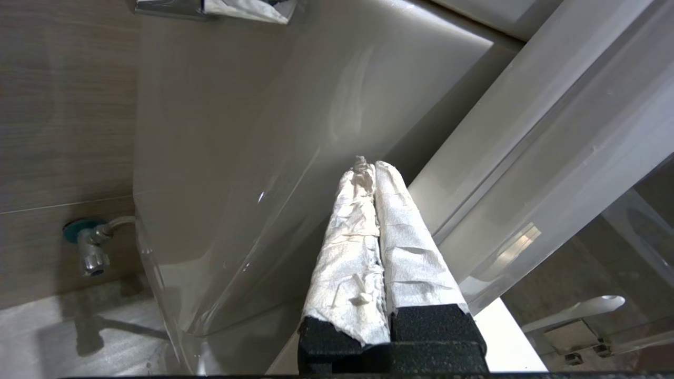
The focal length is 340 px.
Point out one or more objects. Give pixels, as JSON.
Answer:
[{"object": "water valve", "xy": [92, 247]}]

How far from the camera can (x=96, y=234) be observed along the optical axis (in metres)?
0.503

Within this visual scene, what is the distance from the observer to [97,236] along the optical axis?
0.505 m

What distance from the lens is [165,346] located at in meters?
0.643
